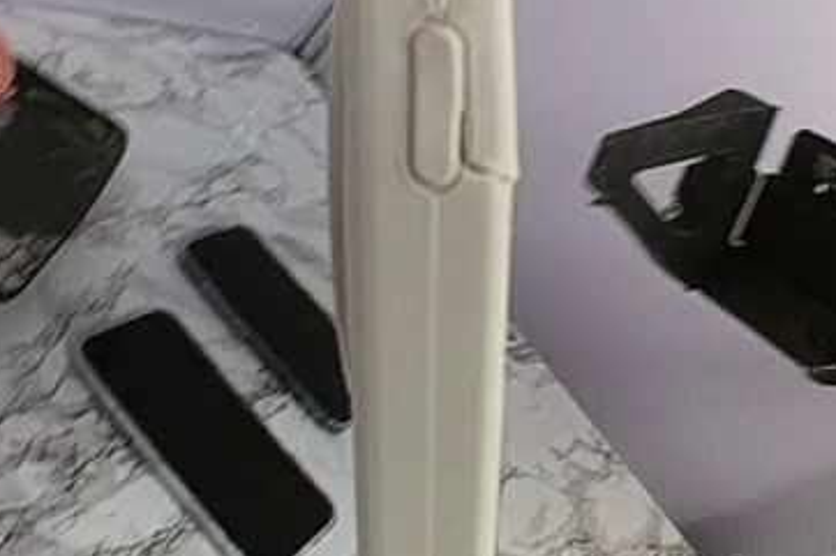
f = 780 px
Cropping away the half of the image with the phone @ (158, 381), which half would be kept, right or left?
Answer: right
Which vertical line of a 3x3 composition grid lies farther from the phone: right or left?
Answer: right
